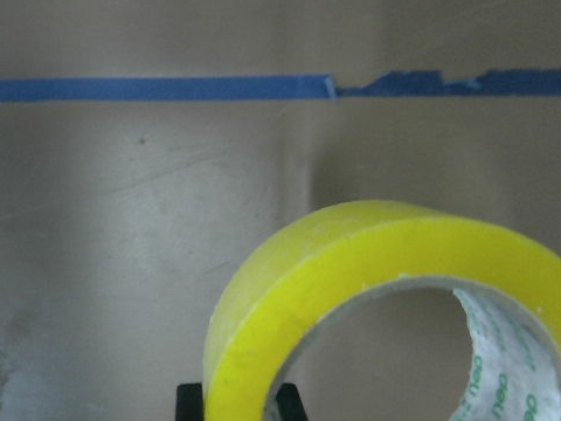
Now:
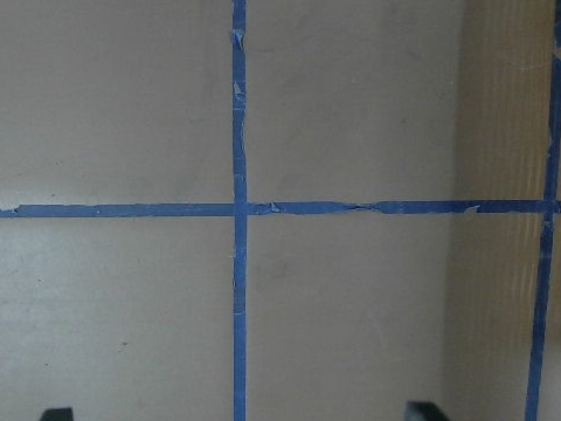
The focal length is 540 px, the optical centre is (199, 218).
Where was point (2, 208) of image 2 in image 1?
[446, 76]
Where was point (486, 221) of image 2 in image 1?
out of view
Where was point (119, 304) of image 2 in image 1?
out of view
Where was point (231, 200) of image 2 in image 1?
out of view
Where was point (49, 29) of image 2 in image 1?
out of view
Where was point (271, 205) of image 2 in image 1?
out of view
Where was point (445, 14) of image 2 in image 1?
out of view
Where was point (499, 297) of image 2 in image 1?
out of view
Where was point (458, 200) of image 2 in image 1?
out of view
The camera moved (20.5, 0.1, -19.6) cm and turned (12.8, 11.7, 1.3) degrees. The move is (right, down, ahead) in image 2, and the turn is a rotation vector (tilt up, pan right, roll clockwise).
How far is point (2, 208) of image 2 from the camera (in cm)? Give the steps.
Same point in image 1: (446, 76)
Lens distortion: small
With the camera's turn undone = (446, 76) rotated by (-12.8, -11.7, -1.3) degrees = (315, 201)
Parallax in x = 315 - 2 = 313 px
Pixels from centre = 315 - 199 = 116 px
Depth = (focal length * move right - pixels from centre * move ahead) / parallax = (540 * 20.5 - 116 * (-19.6)) / 313 = (11070 - (-2273.6)) / 313 = 13343.6 / 313 = 42.6 cm
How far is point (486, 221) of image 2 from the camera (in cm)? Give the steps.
Same point in image 1: out of view, so can't triangulate
Depth ≈ 41.5 cm
